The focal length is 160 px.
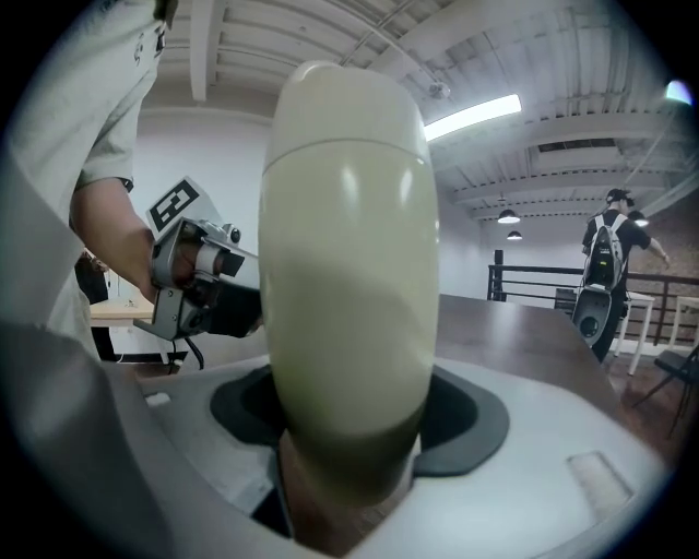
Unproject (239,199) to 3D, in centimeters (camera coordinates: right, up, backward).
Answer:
(-112.3, 75.5, -134.4)

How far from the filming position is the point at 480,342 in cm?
33.0

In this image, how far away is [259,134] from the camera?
1330mm

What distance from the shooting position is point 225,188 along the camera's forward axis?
1.25m

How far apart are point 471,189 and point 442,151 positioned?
5.743 feet

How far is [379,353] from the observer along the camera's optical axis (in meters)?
0.06

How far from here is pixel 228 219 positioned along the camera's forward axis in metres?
1.31

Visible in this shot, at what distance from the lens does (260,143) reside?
1.36 meters

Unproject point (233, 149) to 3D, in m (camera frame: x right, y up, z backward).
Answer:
(-1.241, 1.305, -1.213)

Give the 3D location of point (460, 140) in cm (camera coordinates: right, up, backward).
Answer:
(167.0, 214.5, -189.1)

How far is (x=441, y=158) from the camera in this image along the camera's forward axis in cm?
226.5

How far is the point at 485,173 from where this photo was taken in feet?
8.39

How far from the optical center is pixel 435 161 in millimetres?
2365
